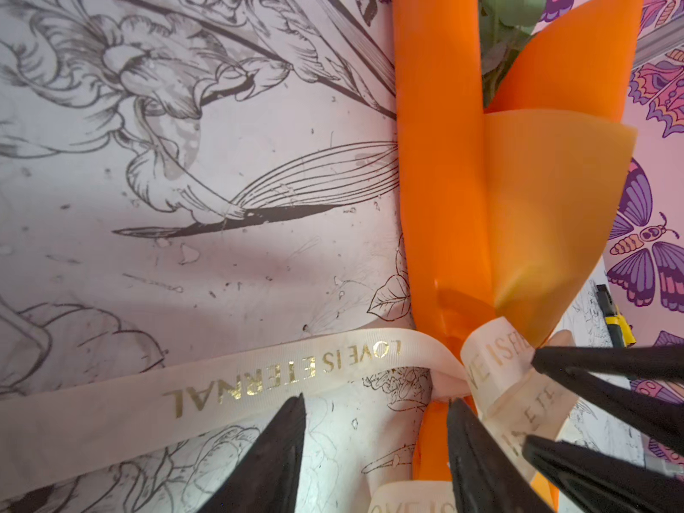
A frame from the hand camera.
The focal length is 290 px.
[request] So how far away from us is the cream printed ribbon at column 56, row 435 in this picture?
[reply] 0.087 meters
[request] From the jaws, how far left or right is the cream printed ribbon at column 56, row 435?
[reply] 0.095 meters left
